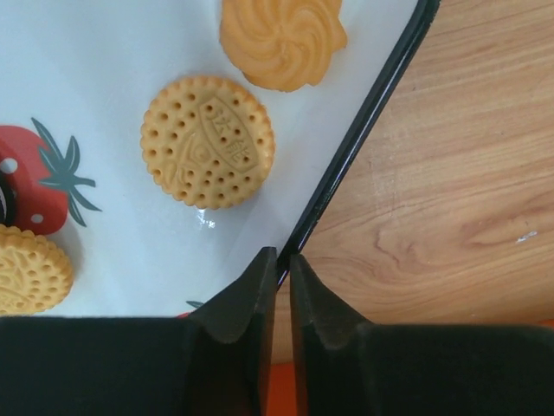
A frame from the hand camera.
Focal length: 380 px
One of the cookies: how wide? 4.8 centimeters
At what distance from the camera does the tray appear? 13.1 centimeters
